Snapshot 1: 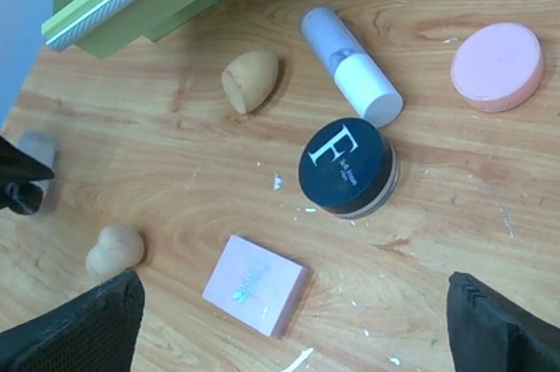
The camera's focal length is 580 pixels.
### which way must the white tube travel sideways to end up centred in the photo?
left

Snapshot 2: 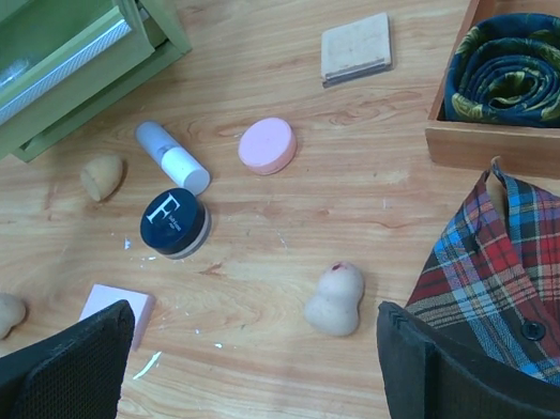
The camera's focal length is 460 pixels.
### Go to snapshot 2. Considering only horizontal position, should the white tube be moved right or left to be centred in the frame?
right

